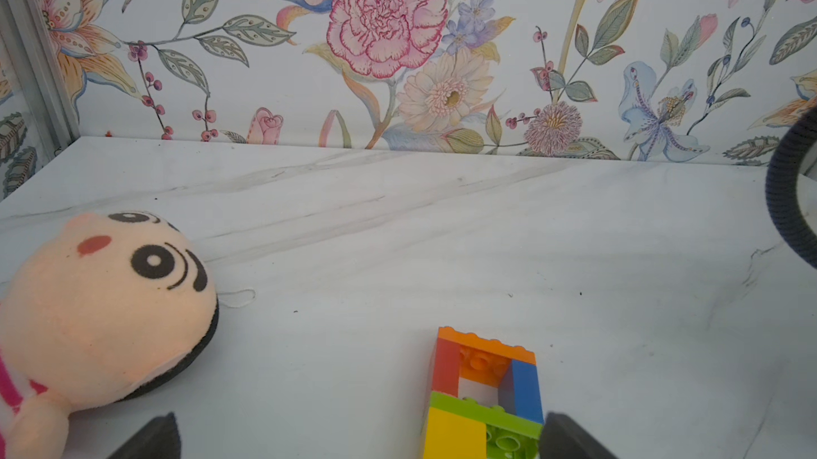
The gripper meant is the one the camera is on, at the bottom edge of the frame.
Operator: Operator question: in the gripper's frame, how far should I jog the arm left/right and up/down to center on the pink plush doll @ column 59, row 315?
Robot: left: 5.7 in; down: 1.2 in
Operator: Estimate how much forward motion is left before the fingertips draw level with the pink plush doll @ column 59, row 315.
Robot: 3.2 in
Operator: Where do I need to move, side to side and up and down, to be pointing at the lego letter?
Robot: right: 1.9 in; down: 3.7 in
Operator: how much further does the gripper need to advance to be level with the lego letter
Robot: 2.4 in
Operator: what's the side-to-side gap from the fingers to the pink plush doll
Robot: left: 5.7 in
